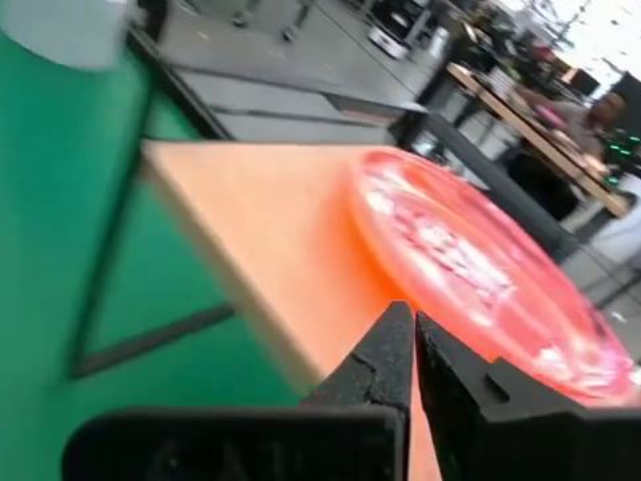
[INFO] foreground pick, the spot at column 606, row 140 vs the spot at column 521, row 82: spot at column 606, row 140
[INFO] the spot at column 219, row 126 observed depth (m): 0.47
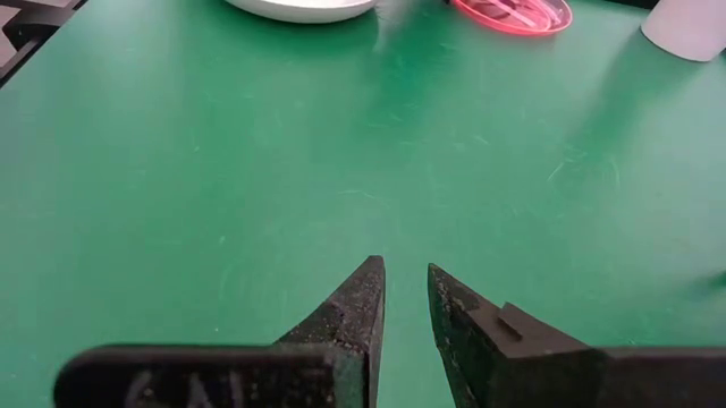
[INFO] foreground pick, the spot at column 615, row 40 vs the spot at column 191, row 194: spot at column 191, row 194
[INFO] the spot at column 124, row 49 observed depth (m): 0.27
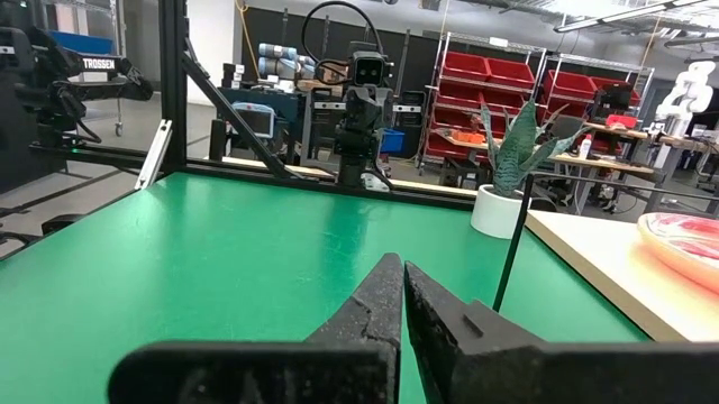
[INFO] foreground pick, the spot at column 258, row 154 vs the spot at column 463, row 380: spot at column 463, row 380
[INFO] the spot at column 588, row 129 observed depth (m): 3.39
